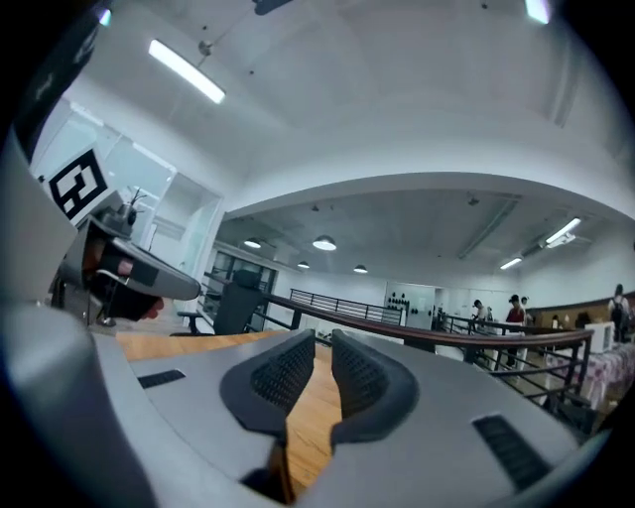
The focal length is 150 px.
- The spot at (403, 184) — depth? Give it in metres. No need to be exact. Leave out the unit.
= 1.4
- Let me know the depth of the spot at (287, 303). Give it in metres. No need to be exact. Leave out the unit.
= 1.4
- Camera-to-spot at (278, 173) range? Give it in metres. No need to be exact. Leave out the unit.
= 2.5
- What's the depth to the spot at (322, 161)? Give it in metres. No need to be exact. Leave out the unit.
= 2.0
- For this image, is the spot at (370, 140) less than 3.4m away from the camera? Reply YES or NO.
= YES
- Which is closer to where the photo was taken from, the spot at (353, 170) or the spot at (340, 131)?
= spot at (353, 170)
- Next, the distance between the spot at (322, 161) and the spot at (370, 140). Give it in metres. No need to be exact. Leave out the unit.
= 0.7
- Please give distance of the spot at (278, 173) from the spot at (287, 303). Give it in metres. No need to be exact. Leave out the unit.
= 2.3
